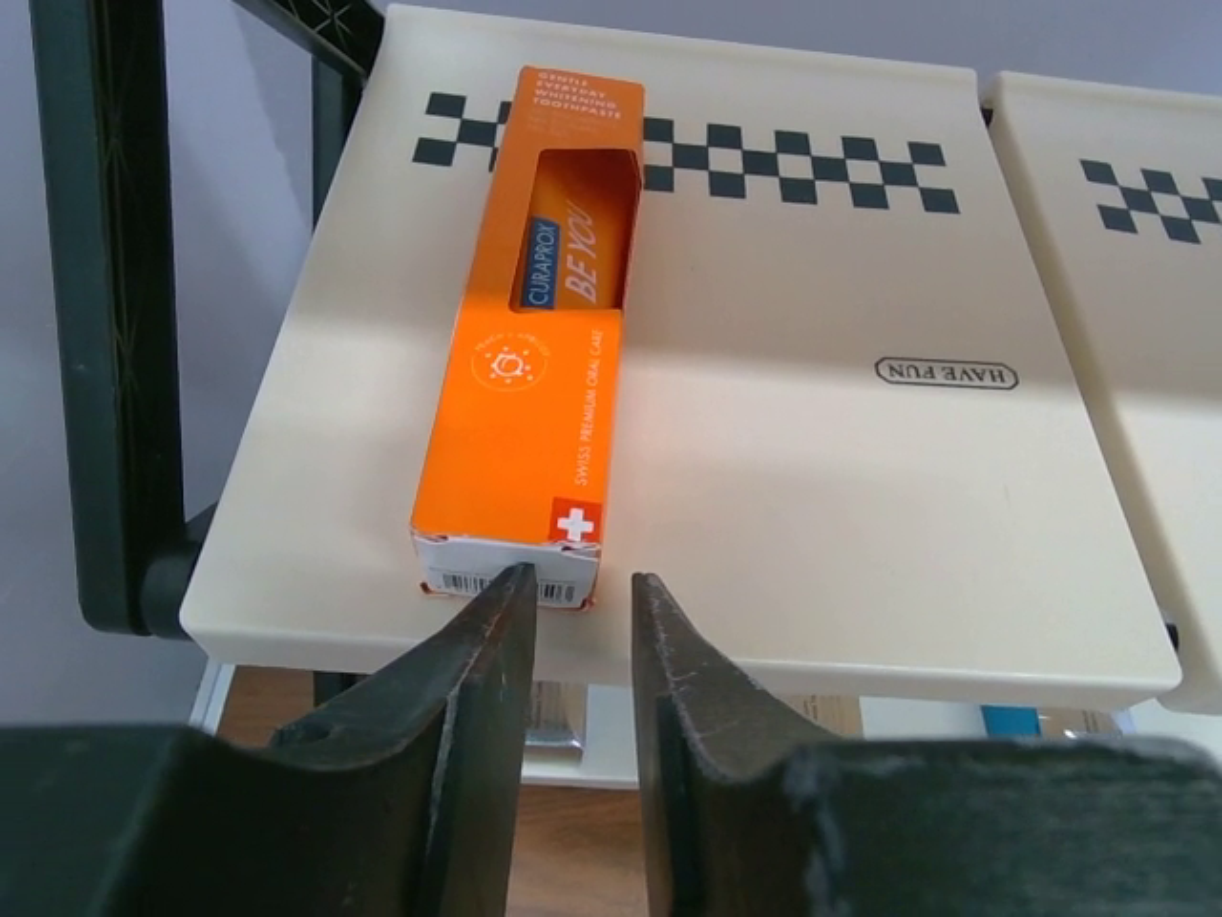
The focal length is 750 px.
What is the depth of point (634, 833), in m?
0.355
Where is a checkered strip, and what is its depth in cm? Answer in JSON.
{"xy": [1180, 211], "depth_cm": 26.4}
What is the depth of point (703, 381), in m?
0.205
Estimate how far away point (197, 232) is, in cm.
37.8
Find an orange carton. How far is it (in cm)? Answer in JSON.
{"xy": [510, 491], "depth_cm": 14.3}
